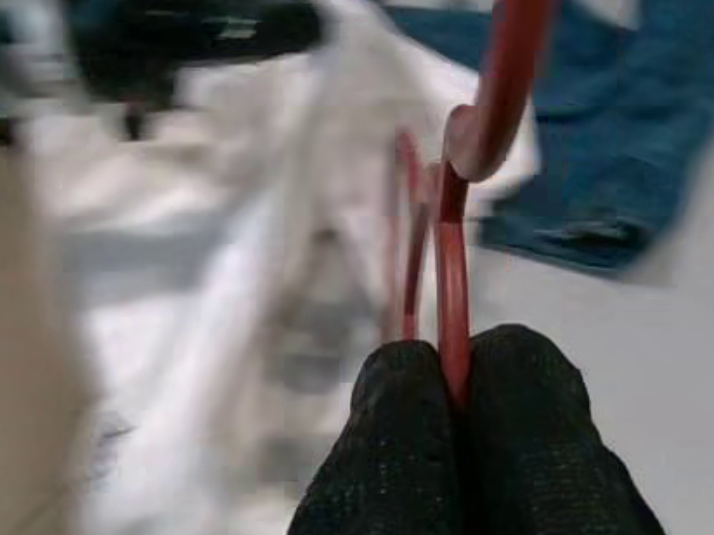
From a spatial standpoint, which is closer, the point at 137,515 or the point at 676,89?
the point at 137,515

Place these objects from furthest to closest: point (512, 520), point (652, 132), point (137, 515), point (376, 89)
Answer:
1. point (652, 132)
2. point (376, 89)
3. point (137, 515)
4. point (512, 520)

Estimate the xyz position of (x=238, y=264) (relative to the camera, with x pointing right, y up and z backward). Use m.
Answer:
(-0.051, 0.001, -0.304)

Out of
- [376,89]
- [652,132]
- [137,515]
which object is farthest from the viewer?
[652,132]

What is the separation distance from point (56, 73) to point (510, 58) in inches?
9.90

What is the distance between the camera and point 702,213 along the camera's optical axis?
0.404 meters

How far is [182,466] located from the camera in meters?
0.239

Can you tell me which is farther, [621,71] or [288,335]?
[621,71]

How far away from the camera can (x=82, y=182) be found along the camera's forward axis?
372 millimetres

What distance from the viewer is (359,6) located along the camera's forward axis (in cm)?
30.3

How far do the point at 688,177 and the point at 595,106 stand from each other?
0.293 ft

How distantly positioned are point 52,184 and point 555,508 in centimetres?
36.1

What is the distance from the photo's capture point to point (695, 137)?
45.1 cm

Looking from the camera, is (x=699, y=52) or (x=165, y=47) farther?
(x=699, y=52)

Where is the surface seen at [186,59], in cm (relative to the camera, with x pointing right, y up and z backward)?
(-6.7, 8.2, -28.1)

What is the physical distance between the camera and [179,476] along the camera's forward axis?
0.773 feet

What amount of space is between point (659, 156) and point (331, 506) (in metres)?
0.419

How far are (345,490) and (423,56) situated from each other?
15.23 inches

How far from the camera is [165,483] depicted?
23.4 centimetres

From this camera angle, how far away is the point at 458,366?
8.3 cm

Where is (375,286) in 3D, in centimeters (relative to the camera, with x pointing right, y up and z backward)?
(0.8, -0.9, -30.7)

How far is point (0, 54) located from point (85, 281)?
98mm

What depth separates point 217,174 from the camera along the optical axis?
374 millimetres
